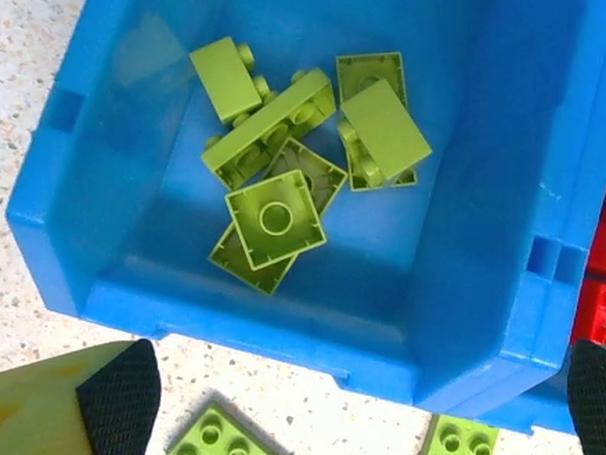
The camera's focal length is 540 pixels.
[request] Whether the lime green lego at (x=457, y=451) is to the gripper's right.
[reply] yes
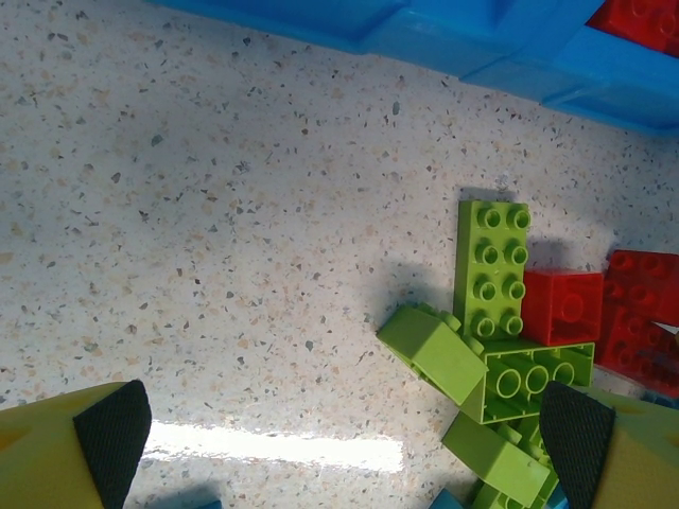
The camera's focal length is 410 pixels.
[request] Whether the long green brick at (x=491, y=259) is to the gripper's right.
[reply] yes
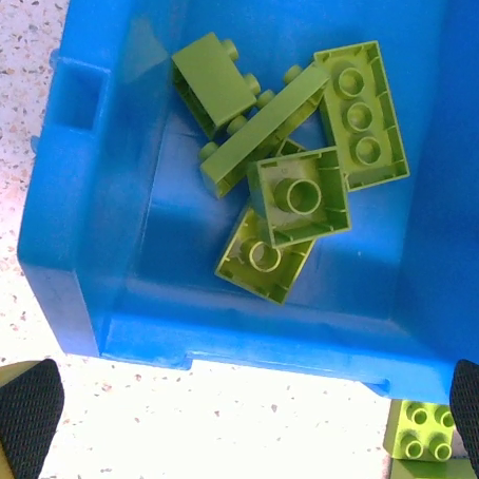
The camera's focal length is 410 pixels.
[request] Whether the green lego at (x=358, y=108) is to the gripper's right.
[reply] yes
